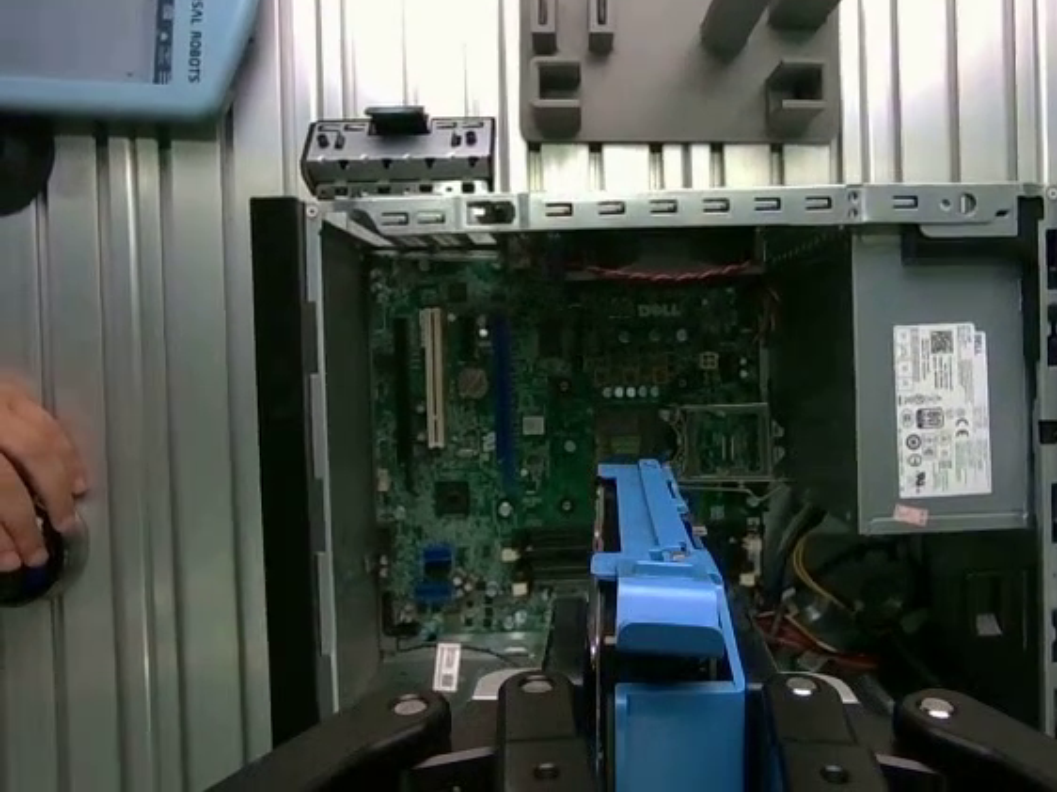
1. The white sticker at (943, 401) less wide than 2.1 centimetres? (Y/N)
N
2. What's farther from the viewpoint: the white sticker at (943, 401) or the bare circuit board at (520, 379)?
the bare circuit board
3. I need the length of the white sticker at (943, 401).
about 7.7 centimetres
